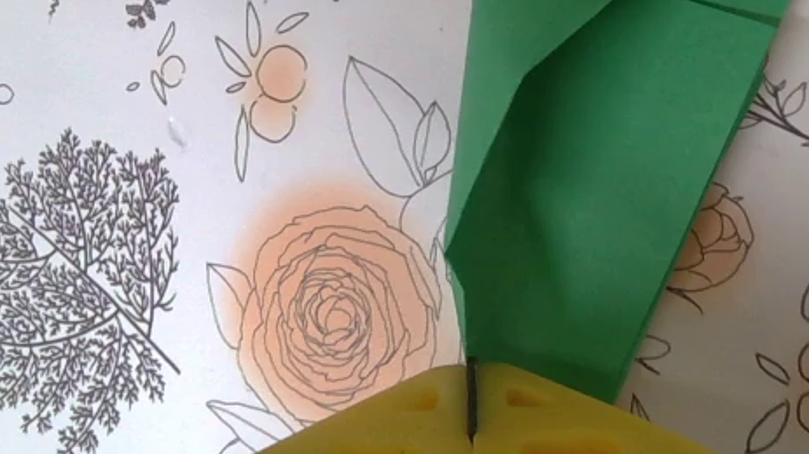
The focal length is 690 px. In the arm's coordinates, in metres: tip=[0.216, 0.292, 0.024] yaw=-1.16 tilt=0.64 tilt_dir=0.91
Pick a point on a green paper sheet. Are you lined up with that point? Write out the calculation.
Green paper sheet: pixel (619, 48)
Spot straight below the gripper: (499, 377)
Gap right in the image: about 0.021 m
Gap up in the image: about 0.050 m
Image right, in the arm's axes = (cos(yaw), sin(yaw)) = (cos(-1.16), sin(-1.16)) = (0.399, -0.917)
Image up, in the arm's axes = (-sin(yaw), cos(yaw)) = (0.917, 0.399)
Move = gap right * image right + gap up * image up = 0.021 * (0.399, -0.917) + 0.050 * (0.917, 0.399) = (0.054, 0.001) m
Goal = tip + move = (0.216, 0.292) + (0.054, 0.001) = (0.270, 0.293) m
Distance to move = sqrt(0.054^2 + 0.001^2) = 0.054 m
Lined up (within 0.02 m)? 0.054 >= 0.02, so no
